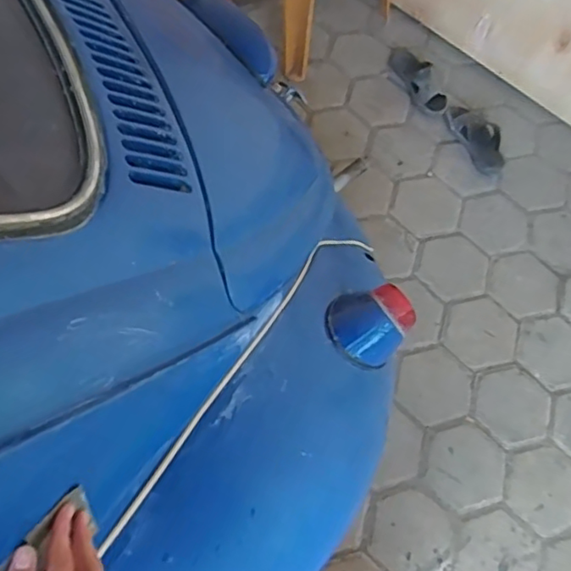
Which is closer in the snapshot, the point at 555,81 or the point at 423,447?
the point at 423,447

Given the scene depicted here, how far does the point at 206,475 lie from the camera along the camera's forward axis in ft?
2.088

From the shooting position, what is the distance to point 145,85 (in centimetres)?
63.7

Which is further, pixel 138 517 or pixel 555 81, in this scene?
pixel 555 81

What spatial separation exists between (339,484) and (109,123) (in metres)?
0.516

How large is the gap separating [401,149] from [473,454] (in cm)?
88.4

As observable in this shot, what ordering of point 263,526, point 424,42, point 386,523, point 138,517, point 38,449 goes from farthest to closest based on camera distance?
point 424,42
point 386,523
point 263,526
point 138,517
point 38,449

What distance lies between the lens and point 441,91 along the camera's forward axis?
1882mm

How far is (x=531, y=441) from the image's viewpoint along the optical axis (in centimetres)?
144.4

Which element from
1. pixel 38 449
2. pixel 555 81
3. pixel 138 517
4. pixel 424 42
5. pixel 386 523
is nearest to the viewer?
pixel 38 449

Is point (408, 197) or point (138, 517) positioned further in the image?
point (408, 197)

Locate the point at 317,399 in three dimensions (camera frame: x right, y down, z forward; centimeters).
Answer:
(4.1, 14.8, 78.0)

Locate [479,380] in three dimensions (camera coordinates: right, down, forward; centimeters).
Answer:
(49.2, 24.2, 152.7)

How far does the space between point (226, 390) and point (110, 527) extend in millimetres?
194

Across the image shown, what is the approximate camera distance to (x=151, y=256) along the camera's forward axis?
567mm

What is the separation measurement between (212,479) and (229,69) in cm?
62.7

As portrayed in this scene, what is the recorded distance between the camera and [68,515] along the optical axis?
48.7cm

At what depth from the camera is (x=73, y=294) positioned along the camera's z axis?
1.568 feet

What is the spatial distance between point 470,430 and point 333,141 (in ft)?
2.937

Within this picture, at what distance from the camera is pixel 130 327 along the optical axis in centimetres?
53.1

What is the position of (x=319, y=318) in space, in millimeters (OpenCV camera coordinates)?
(50, 49, 875)

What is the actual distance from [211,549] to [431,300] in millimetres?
1063

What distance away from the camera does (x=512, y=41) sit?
1723 mm
